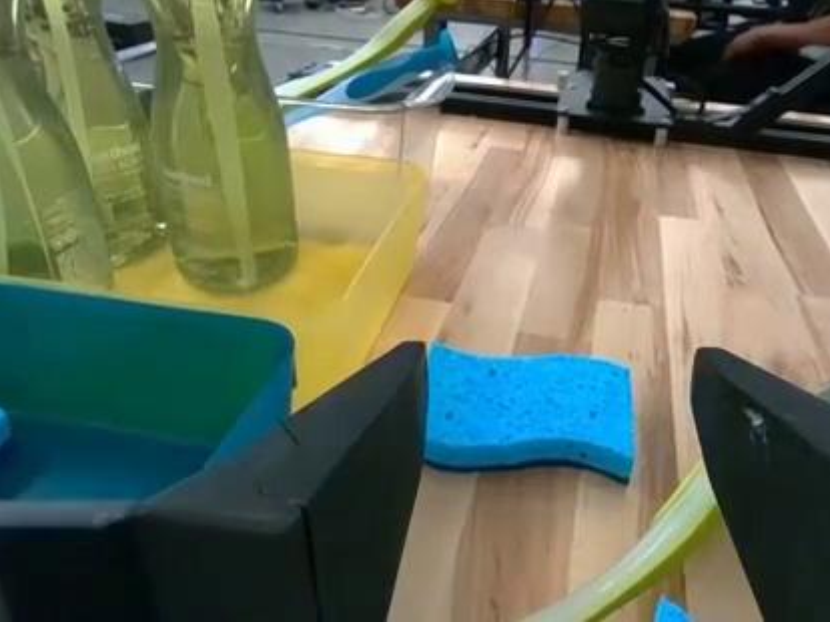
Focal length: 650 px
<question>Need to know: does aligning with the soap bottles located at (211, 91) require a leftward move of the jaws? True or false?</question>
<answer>true</answer>
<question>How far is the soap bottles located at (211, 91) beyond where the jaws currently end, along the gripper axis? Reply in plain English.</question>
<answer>Along the tool axis, the soap bottles located at (211, 91) sits beyond the tool tip by 28.1 centimeters.</answer>
